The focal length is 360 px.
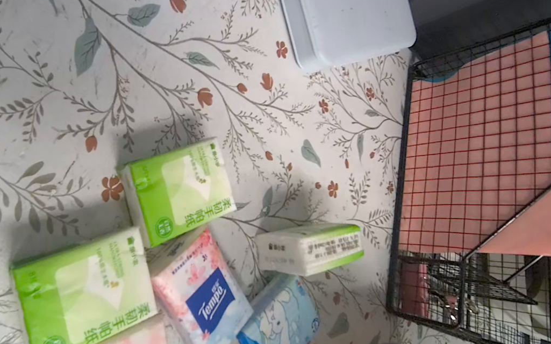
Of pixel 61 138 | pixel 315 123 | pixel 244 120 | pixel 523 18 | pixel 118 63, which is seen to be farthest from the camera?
pixel 523 18

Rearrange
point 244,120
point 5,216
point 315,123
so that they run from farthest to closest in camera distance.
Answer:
1. point 315,123
2. point 244,120
3. point 5,216

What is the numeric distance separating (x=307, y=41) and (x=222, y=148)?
13.5 cm

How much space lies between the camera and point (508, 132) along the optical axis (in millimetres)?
423

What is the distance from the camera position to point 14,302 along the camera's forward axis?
0.587 ft

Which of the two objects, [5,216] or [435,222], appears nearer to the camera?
[5,216]

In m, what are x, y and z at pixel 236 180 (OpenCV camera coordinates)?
(-0.035, 0.007, 0.306)

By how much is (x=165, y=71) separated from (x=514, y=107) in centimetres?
35.8

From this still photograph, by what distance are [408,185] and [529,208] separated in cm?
11.4

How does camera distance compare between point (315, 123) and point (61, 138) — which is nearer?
point (61, 138)

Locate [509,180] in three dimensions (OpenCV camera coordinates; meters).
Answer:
(0.216, 0.006, 0.408)

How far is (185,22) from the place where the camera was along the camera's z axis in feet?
0.92

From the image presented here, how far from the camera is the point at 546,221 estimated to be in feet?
1.25

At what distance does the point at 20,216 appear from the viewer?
0.18 m

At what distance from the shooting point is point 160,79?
0.852 feet

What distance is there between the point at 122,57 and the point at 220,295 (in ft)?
0.56

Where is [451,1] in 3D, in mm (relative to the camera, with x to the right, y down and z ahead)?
(213, -202, 512)

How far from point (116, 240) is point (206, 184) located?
0.07 metres

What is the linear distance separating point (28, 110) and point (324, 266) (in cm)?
23.3

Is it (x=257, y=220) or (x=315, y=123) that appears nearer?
(x=257, y=220)

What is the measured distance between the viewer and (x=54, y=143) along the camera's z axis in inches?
7.91

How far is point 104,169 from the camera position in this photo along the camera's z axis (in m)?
0.22

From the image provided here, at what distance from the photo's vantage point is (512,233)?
0.39 m
